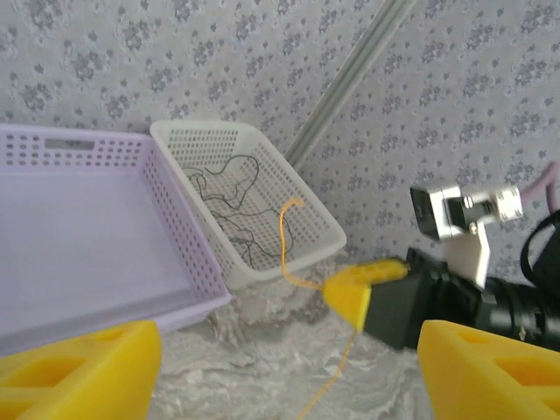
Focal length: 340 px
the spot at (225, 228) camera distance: 65.0 cm
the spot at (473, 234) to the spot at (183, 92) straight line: 56.3 cm
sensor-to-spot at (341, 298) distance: 25.3 cm
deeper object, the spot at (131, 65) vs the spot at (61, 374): the spot at (131, 65)
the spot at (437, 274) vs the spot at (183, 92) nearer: the spot at (437, 274)
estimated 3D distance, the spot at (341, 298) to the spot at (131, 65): 50.7 cm
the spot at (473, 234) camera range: 23.8 cm
